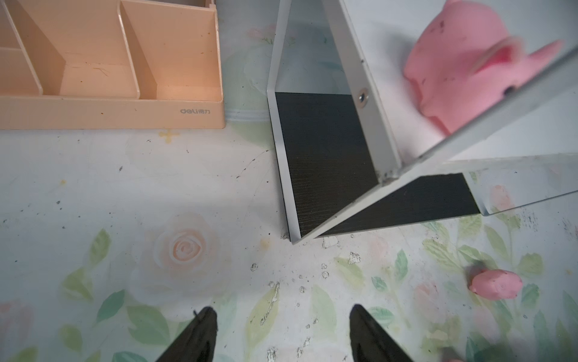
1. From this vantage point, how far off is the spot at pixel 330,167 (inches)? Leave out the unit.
10.4
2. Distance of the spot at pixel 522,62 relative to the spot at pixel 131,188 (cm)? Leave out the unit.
28.1
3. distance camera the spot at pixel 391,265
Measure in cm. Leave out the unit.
24.9
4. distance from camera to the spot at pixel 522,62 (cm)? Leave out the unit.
6.0
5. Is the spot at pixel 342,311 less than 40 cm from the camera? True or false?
true
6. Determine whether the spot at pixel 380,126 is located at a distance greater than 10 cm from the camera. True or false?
false
